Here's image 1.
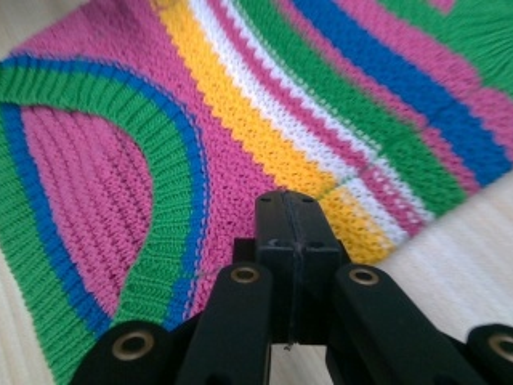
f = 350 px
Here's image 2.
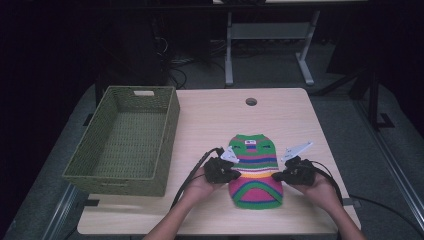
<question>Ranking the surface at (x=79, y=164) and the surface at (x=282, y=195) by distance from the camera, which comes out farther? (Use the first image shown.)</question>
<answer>surface at (x=79, y=164)</answer>
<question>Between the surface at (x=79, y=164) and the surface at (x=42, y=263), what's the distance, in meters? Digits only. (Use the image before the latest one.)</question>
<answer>0.040</answer>
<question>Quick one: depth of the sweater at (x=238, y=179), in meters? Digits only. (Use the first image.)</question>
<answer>0.122</answer>
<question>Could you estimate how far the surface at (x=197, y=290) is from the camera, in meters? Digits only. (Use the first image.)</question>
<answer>0.093</answer>
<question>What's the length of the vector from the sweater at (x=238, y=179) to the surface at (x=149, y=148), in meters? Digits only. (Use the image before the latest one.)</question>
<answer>0.038</answer>
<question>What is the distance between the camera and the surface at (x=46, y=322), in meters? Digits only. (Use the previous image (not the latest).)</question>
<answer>0.122</answer>
